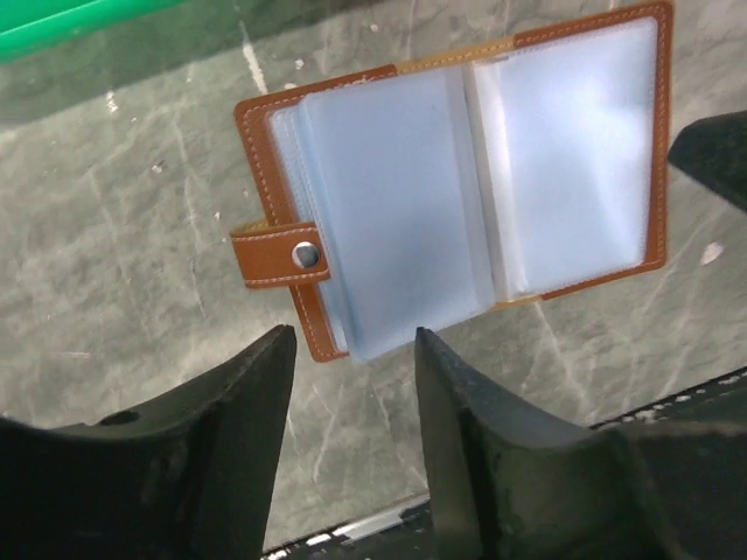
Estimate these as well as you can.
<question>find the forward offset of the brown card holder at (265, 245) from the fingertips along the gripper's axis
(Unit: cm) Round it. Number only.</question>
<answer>3</answer>
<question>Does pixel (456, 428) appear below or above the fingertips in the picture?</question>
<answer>below</answer>
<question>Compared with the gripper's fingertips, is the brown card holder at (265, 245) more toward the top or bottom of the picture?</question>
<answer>top</answer>
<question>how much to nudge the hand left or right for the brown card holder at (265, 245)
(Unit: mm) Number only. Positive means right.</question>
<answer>-39</answer>
